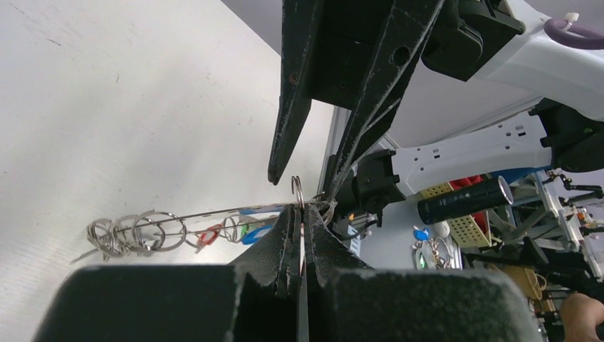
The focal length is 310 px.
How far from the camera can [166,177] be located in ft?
1.24

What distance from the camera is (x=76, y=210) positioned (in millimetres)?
303

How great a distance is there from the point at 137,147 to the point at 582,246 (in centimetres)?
365.2

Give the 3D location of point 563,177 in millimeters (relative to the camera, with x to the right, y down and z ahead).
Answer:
(2090, 32, 2482)

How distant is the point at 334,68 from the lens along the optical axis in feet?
0.64

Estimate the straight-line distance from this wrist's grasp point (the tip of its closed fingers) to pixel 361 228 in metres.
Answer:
0.43

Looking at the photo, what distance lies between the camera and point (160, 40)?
44.2cm

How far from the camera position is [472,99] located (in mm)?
718

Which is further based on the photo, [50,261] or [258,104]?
[258,104]

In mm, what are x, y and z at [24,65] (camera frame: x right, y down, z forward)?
(-291, -112, 317)

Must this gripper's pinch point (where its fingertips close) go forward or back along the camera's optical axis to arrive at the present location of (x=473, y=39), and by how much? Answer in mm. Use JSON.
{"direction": "forward", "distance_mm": 72}

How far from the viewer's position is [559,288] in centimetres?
298.7

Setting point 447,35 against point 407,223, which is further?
point 407,223

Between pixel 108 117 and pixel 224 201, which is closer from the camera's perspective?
pixel 108 117

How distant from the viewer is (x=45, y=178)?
0.967 ft

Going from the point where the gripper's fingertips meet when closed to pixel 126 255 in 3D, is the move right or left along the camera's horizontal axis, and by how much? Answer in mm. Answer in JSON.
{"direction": "left", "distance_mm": 185}

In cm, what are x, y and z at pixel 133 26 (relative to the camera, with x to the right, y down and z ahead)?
(-23.7, -20.2, 42.0)

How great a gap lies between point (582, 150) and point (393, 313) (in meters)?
0.46

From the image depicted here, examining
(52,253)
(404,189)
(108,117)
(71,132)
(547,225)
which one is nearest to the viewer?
(52,253)

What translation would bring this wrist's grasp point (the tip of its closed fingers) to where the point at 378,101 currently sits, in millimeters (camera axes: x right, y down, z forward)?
(39, -55, 9)

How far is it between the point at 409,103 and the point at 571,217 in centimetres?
288.6

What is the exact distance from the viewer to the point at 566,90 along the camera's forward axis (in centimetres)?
30.6

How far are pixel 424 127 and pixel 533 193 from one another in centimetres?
264.6

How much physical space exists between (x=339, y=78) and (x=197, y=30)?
1.303 feet

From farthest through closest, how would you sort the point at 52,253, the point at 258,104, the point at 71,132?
the point at 258,104 → the point at 71,132 → the point at 52,253

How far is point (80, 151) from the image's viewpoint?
323mm

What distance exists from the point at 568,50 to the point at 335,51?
0.755 feet
